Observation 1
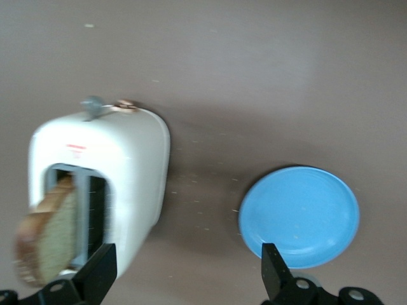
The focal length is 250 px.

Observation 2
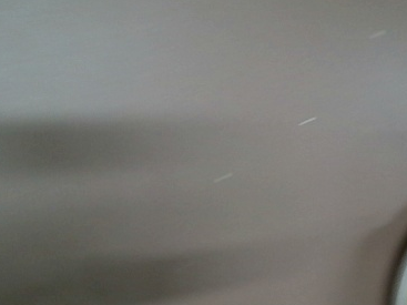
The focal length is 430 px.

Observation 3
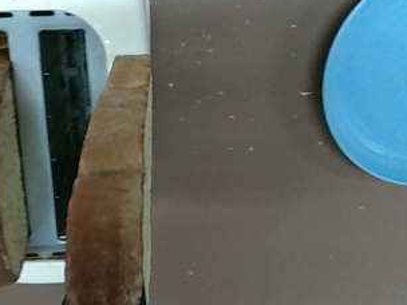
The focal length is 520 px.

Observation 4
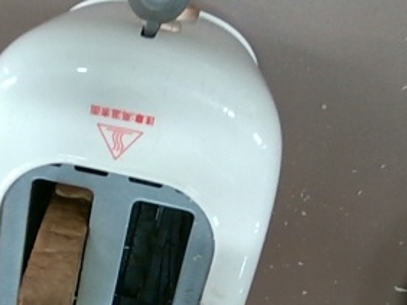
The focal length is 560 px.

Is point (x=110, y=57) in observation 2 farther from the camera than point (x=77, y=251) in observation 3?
yes
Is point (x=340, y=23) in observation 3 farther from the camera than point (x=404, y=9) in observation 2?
yes
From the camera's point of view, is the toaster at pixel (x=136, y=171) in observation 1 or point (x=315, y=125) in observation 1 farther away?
point (x=315, y=125) in observation 1
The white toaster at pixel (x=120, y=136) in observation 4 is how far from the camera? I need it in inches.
approximately 8.2 in
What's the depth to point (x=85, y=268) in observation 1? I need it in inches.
approximately 4.7 in
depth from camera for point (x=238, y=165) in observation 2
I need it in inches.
approximately 11.9 in
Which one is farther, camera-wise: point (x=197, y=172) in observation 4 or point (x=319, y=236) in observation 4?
point (x=319, y=236) in observation 4
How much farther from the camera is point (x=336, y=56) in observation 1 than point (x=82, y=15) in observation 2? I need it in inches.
4.4 in
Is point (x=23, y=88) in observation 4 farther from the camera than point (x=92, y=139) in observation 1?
no
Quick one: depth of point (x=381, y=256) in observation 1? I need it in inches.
approximately 18.0 in
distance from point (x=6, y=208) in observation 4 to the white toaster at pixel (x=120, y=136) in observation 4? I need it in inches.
approximately 2.3 in
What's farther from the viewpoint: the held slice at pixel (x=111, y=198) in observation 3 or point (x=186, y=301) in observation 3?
point (x=186, y=301) in observation 3
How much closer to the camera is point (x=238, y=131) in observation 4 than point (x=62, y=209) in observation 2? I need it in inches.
2.1 in
